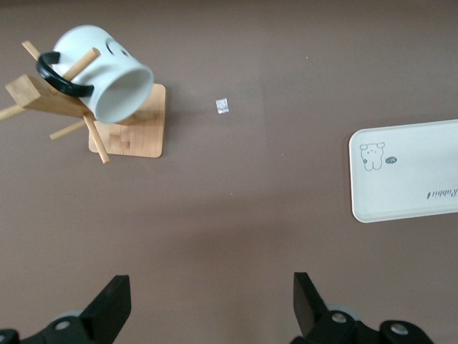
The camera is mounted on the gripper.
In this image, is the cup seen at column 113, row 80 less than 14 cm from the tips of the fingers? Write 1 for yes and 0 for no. 0
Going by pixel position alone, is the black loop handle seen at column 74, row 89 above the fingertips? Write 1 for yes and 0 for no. 1
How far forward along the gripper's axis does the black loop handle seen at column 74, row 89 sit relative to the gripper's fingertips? ~5.8 in
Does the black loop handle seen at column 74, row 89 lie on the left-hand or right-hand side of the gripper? left
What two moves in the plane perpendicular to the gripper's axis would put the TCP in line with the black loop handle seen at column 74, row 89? 6.3 in left, 5.6 in up
